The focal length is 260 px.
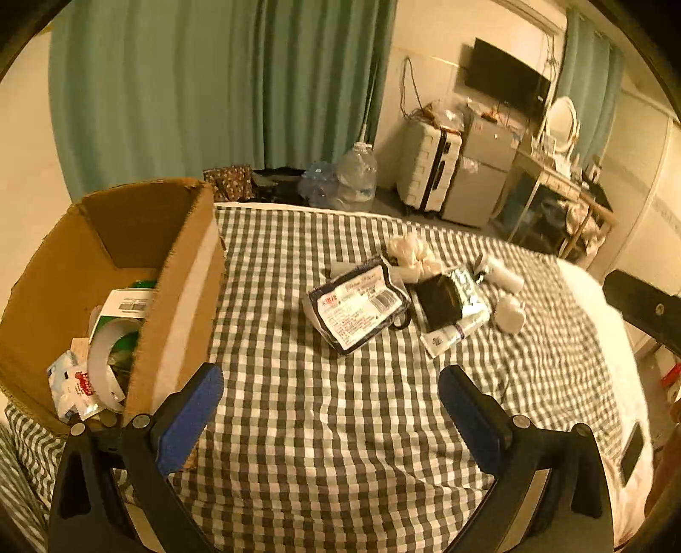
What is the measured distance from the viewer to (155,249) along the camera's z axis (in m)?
0.30

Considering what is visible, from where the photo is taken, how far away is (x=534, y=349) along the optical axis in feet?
0.97

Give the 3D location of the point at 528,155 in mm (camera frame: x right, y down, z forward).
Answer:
(1363, -936, 1257)

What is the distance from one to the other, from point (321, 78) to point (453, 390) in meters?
1.92

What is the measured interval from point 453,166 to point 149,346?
65.44 inches

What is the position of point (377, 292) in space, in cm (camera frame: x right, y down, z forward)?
(5.6, 0.3, 31.8)

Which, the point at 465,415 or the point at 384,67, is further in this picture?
the point at 384,67

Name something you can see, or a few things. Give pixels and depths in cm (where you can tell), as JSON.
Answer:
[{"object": "checkered cloth", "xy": [324, 426], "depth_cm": 22.6}, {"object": "small white case", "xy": [509, 313], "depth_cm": 31.9}, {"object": "small fridge", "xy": [485, 170], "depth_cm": 131.1}, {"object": "cardboard box", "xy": [179, 272], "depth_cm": 17.6}, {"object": "dark phone", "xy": [632, 451]}, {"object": "cream scrunchie", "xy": [411, 253], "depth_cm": 35.2}]

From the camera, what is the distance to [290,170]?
1820mm

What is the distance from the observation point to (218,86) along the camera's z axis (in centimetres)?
96.8

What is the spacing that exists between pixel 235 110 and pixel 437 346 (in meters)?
1.67

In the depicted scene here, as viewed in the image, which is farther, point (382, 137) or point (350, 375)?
point (382, 137)

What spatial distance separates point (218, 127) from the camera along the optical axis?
114.9cm

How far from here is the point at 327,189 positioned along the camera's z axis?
1.42 meters

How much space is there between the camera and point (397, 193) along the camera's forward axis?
1778 millimetres

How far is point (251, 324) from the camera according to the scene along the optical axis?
29.2cm

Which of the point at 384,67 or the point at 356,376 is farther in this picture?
the point at 384,67

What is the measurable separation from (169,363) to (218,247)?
154 mm
